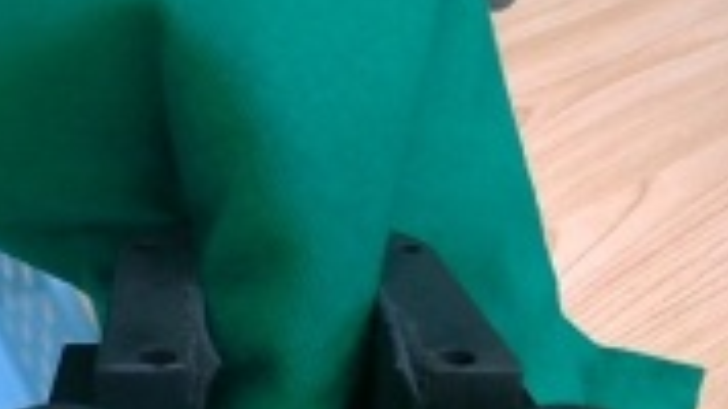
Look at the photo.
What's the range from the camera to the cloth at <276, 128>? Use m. 0.091 meters
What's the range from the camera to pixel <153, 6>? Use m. 0.091 meters
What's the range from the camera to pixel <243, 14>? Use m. 0.092 meters
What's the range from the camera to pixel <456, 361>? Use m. 0.083 meters
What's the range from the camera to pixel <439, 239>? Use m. 0.132 meters
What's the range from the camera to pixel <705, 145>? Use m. 0.480 meters
